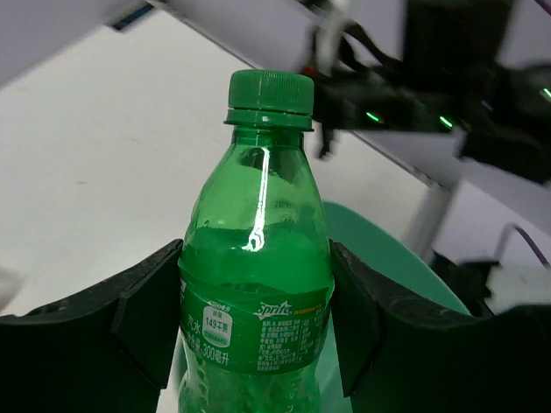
Out of the spot at pixel (263,281) and the spot at pixel (461,280), which one is the farther away? The spot at pixel (461,280)
How far off is the spot at pixel (421,51) from whoever took this picture? 24.5 cm
Which has the larger depth value, the spot at pixel (136,34) or the spot at pixel (343,378)? The spot at pixel (136,34)
Estimate how far the spot at pixel (263,281) lies from the spot at pixel (371,262) in the physical scene. 23.9 cm
